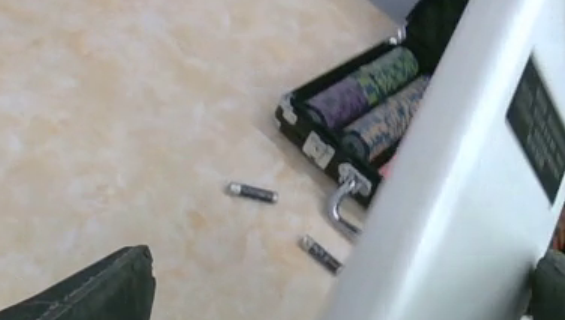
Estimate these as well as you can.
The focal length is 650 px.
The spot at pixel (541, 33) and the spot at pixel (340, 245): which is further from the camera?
spot at pixel (340, 245)
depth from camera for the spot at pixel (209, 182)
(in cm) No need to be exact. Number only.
55
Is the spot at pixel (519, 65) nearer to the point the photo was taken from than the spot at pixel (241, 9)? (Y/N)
Y
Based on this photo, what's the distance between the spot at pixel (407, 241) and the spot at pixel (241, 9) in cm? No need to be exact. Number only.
64
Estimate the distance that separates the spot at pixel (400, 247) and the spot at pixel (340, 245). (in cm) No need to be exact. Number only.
44
